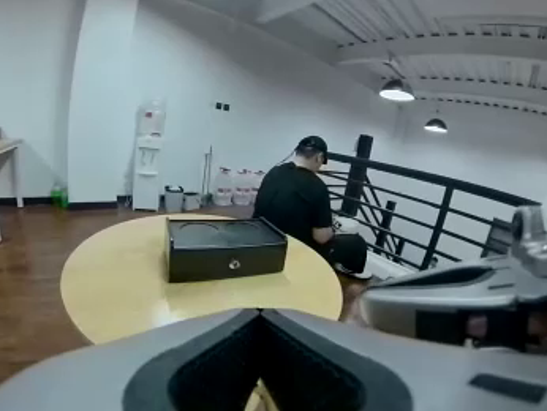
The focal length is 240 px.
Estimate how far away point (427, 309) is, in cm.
11.4
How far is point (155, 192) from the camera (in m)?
2.629
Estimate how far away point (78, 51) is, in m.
1.866
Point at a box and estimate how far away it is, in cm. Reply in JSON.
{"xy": [226, 250], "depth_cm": 43.7}
